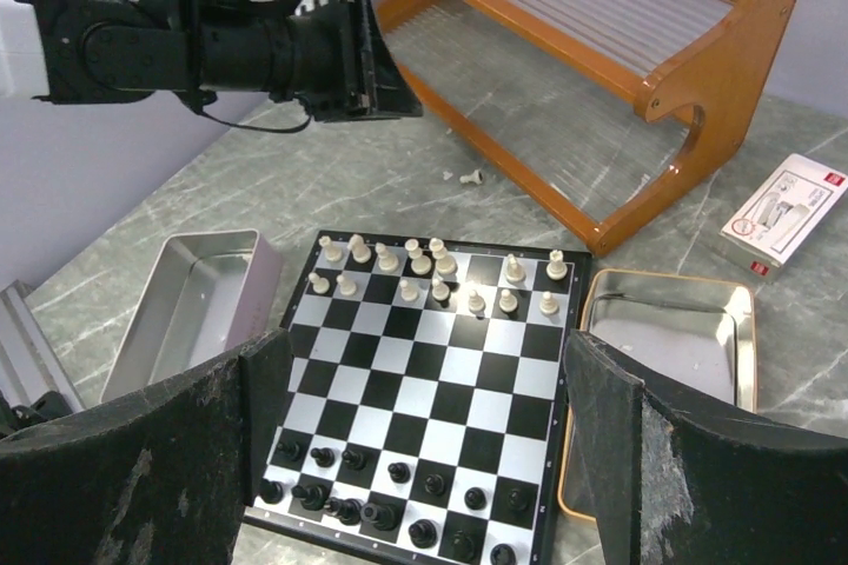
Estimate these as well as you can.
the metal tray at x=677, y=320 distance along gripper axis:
6.5 in
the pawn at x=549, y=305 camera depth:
17.2 in
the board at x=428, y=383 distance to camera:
17.0 in
